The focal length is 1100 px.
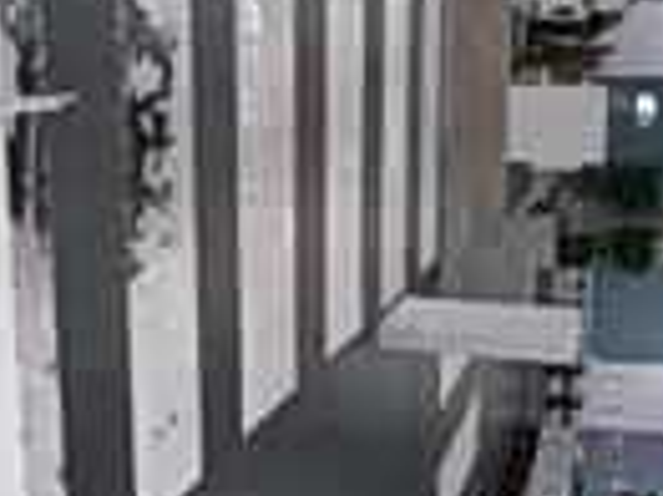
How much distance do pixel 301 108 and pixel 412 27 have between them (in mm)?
1918

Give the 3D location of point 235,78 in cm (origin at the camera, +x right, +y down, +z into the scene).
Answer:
(-26.5, -46.7, 310.4)

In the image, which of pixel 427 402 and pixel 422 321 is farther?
pixel 427 402

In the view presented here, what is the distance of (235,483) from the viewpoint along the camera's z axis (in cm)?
323.0

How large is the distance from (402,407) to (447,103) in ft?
6.344

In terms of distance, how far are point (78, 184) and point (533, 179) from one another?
26.295ft

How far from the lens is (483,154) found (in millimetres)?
7399

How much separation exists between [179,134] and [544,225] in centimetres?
622.9

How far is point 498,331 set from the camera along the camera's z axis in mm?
5127

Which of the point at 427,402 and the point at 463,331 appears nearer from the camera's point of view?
the point at 463,331

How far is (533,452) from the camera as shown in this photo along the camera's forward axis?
12.382 metres

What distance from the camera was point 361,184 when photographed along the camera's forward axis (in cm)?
459.9

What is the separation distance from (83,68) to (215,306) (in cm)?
93.9

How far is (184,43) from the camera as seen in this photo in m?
2.754

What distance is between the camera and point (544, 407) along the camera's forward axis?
45.596ft

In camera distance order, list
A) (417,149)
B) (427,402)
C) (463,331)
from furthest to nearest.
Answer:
(427,402) > (417,149) > (463,331)

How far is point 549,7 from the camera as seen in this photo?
8941mm

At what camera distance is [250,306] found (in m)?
3.301

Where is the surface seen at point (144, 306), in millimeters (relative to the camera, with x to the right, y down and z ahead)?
(-437, 140, 2588)

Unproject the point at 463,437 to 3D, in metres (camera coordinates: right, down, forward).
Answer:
(0.978, 1.413, 8.043)

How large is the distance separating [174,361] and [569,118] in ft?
21.303

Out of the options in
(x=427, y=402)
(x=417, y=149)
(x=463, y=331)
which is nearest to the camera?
(x=463, y=331)
